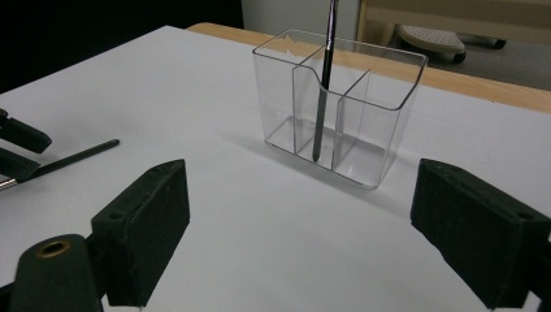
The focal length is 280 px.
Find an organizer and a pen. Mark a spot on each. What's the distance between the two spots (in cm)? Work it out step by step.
Organizer: pixel (376, 72), depth ≈ 24.3 cm
Pen: pixel (332, 22), depth ≈ 23.9 cm
Gap in the image plane ≈ 5.6 cm
Depth gap = 24.3 - 23.9 = 0.4 cm
Distance = sqrt(gap in the image plane^2 + depth gap^2) = sqrt(5.6^2 + 0.4^2) = 5.6 cm
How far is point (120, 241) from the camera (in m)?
0.062
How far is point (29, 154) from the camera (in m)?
0.318
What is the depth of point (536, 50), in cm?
162.9
